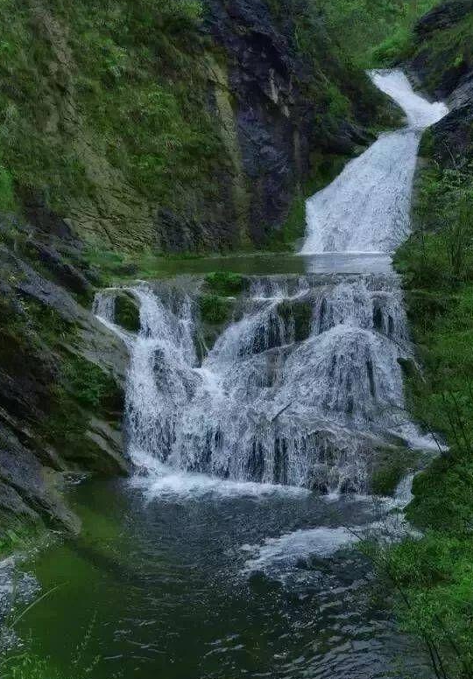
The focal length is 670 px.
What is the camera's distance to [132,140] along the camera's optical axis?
64.0 feet

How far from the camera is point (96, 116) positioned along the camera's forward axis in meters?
18.8

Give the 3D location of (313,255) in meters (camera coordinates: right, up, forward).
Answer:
(2.39, 2.64, 20.97)

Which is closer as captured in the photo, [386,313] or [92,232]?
[386,313]

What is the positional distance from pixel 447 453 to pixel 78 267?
8568 mm

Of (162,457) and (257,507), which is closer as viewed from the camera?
(257,507)

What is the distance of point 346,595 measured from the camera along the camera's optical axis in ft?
22.7

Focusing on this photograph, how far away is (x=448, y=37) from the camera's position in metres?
29.9

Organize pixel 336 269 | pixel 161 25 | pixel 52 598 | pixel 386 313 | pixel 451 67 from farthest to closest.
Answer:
pixel 451 67, pixel 161 25, pixel 336 269, pixel 386 313, pixel 52 598

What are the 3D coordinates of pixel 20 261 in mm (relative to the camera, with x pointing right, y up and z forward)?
(-3818, 1387, 11950)

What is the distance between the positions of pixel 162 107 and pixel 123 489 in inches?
536

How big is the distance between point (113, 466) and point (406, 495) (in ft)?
15.2

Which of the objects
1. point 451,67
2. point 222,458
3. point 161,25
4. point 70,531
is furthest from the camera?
point 451,67

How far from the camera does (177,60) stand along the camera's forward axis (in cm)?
2128

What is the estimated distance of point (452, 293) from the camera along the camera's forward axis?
42.5 ft

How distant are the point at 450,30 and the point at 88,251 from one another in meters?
22.9

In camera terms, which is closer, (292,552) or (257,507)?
(292,552)

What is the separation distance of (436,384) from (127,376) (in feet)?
18.4

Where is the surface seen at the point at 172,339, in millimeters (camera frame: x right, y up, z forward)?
(-1307, 9, 13698)

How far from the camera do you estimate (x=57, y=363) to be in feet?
37.2

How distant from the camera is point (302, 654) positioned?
5.96 metres

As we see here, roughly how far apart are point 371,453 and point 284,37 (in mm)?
18424

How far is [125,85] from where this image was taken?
19.9 metres
